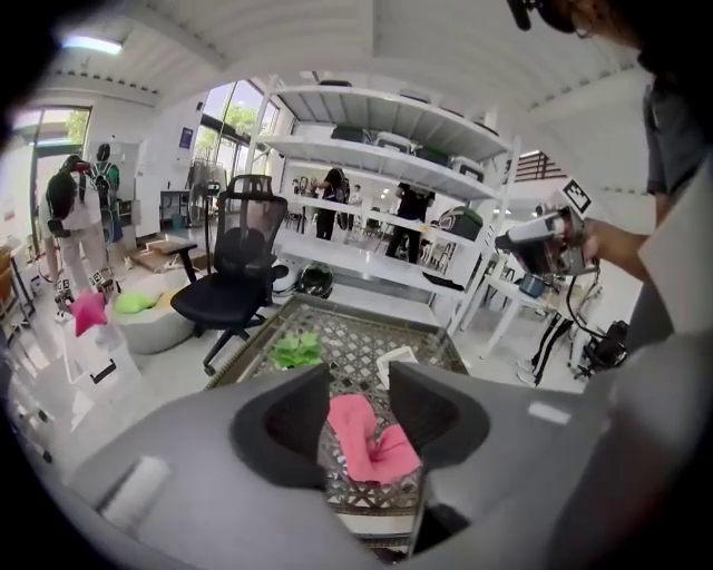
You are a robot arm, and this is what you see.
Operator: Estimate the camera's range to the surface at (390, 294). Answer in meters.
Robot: 1.98
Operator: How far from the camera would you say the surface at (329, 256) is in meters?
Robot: 1.27
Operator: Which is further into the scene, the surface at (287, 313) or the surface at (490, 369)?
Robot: surface at (490, 369)
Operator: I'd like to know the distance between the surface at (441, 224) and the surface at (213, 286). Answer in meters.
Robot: 1.69
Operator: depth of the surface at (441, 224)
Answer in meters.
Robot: 1.26
